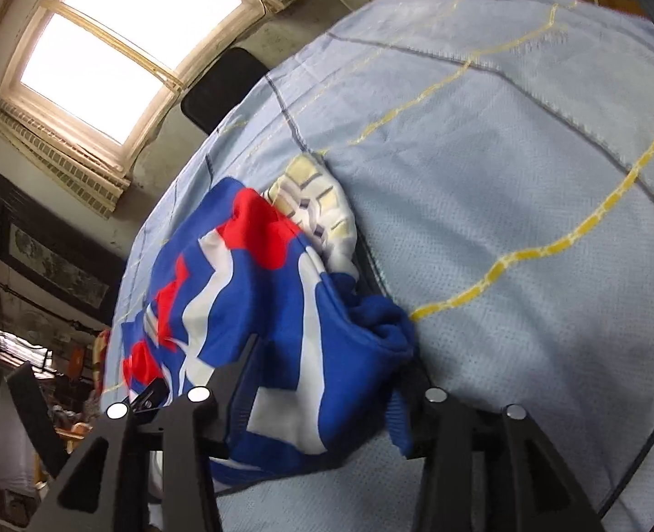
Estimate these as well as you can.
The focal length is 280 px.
**Of the bunched jacket at column 274, row 302 and the spot at pixel column 200, row 269, which sits deeper in the scene?**
the spot at pixel column 200, row 269

**distance camera the spot at pixel column 535, row 233**
9.2cm

**Measure the spot at pixel column 535, row 233 to the bunched jacket at column 274, row 302, straight line.**
11.9cm

**Pick the nearer of the spot at pixel column 526, row 131 and the spot at pixel column 166, row 122.**
the spot at pixel column 526, row 131

**What's the z-distance of the spot at pixel column 522, row 375 from the camera?**
7.6cm

